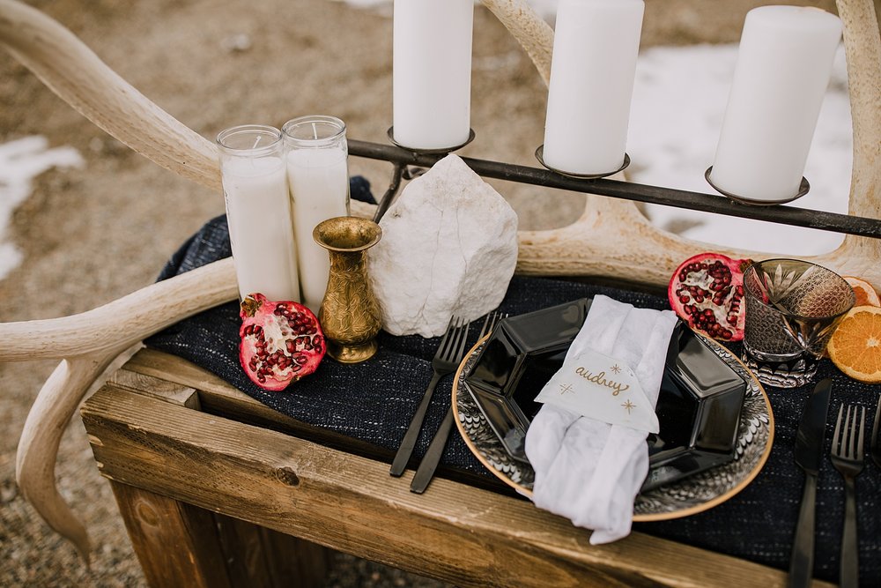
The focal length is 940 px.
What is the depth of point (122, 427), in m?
1.002
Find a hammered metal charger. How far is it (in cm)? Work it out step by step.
Pixel: (655, 498)
Endpoints: (462, 437), (766, 458)
Size in the image = sqrt((766 - 462)^2 + (458 - 437)^2) = 305 px
True size: about 27.9 cm
Depth = focal length * true size / size in the image = 940 * 27.9 / 305 = 86.0 cm
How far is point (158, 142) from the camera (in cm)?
103.4
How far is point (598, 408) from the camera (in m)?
0.887
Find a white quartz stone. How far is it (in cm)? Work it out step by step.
Pixel: (442, 250)
Endpoints: (403, 333), (479, 176)
Size in the image = sqrt((479 - 403)^2 + (333 - 176)^2) = 174 px
True size: about 19.5 cm
Depth = focal length * true size / size in the image = 940 * 19.5 / 174 = 105.3 cm
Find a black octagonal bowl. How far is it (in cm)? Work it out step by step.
Pixel: (678, 404)
Endpoints: (477, 359), (736, 420)
Size in the image = sqrt((736 - 477)^2 + (420 - 359)^2) = 266 px
True size: about 26.3 cm
Depth = focal length * true size / size in the image = 940 * 26.3 / 266 = 92.9 cm
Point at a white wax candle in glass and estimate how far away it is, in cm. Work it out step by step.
Pixel: (315, 193)
Endpoints: (314, 309), (317, 115)
Size in the image = sqrt((317 - 314)^2 + (309 - 115)^2) = 194 px
True size: about 21.0 cm
Depth = focal length * true size / size in the image = 940 * 21.0 / 194 = 101.8 cm
